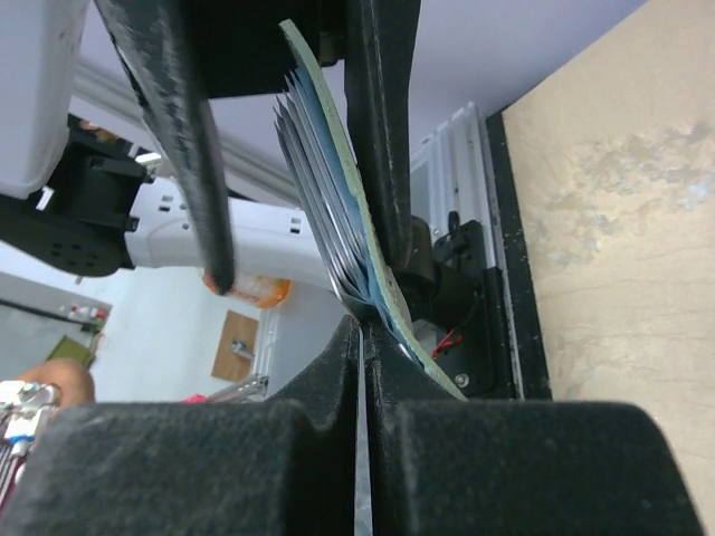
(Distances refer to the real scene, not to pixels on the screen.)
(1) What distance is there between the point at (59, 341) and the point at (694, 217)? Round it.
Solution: I'd say 2.83 m.
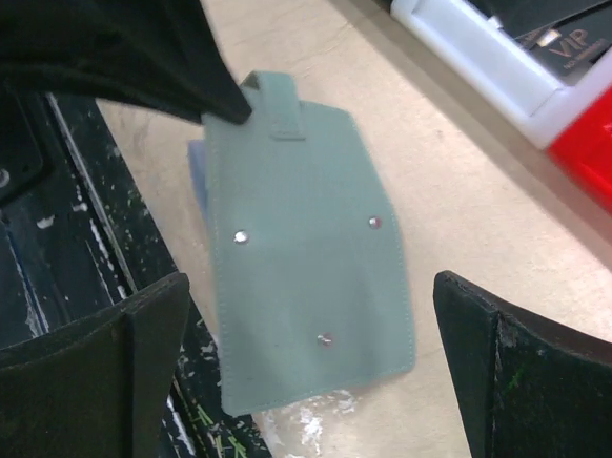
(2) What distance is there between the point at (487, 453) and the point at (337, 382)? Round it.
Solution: I'd say 0.10 m.
